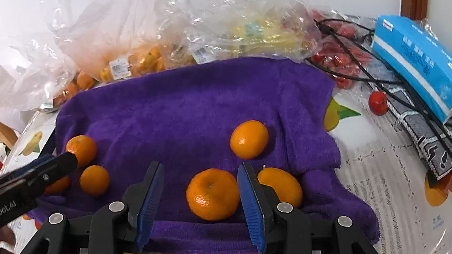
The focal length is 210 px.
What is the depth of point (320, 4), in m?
0.331
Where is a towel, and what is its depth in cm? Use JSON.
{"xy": [176, 118], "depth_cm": 25.2}
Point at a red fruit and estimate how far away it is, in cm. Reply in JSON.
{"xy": [378, 105], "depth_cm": 16.8}
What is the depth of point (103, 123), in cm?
28.8
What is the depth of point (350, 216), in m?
0.096
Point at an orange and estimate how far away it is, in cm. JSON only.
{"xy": [250, 137], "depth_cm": 17.1}
